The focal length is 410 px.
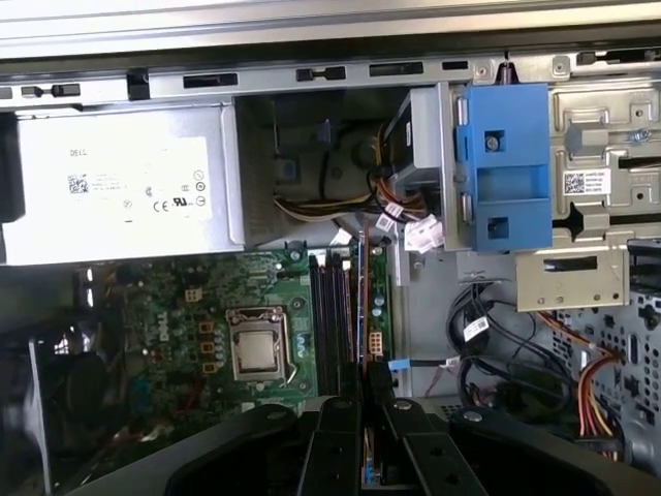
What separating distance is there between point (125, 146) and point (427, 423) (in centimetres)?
19.8

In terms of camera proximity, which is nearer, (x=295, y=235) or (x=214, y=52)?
(x=214, y=52)

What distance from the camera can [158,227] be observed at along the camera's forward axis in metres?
0.216

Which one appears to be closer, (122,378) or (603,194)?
(603,194)

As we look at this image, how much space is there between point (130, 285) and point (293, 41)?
26.1 cm

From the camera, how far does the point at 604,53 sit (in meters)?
0.201

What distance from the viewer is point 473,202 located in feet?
0.675

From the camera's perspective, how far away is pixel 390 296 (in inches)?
14.64

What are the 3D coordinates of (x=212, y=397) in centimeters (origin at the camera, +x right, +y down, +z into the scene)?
(-10.8, 13.2, 37.0)

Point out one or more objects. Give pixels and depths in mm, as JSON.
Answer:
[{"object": "processor socket", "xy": [256, 346], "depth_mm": 361}, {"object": "motherboard", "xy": [208, 311], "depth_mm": 364}]

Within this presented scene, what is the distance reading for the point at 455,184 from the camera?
212 mm

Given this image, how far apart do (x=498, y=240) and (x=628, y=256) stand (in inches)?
2.99

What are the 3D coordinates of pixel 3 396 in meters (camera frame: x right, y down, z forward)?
(-0.180, 0.079, 0.222)

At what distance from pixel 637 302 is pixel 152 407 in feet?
1.294

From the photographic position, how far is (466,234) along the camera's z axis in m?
0.214

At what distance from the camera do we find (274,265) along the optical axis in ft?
1.183

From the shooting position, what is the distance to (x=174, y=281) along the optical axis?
1.187 ft

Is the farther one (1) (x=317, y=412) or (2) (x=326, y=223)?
(2) (x=326, y=223)
